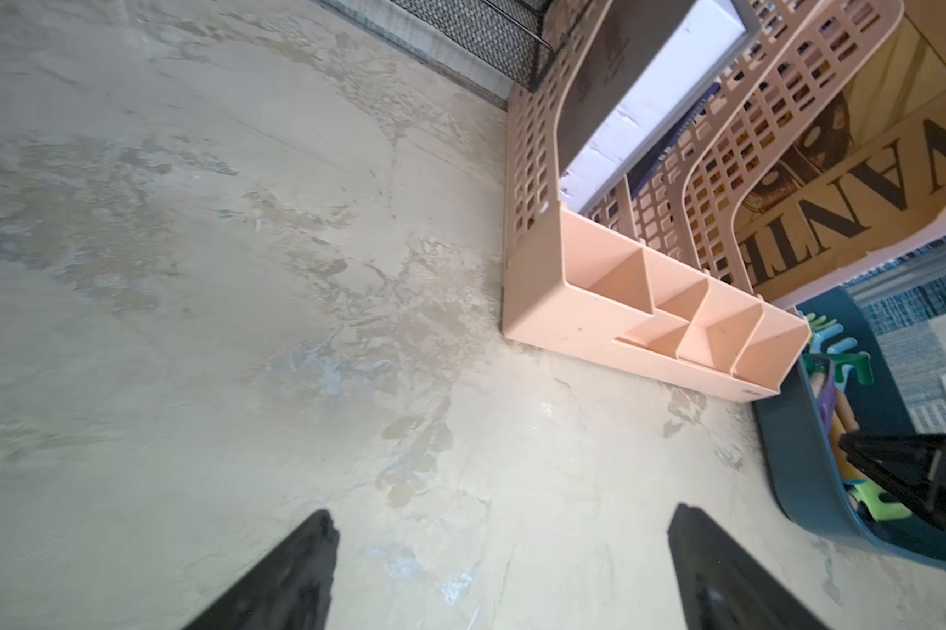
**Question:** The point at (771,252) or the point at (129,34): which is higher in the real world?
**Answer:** the point at (771,252)

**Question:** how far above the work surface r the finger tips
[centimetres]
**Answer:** ~16.2 cm

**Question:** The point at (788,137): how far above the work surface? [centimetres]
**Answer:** ~17.2 cm

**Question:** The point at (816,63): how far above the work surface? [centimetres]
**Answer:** ~21.8 cm

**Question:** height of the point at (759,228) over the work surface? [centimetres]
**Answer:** ~10.9 cm

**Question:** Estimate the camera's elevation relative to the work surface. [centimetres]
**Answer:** ~25.7 cm

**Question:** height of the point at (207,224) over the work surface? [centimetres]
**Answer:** ~0.0 cm

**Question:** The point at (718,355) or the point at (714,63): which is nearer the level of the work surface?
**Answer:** the point at (718,355)

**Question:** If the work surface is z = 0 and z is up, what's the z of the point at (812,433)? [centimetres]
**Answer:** ~5.3 cm

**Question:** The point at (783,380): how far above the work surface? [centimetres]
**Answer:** ~4.5 cm

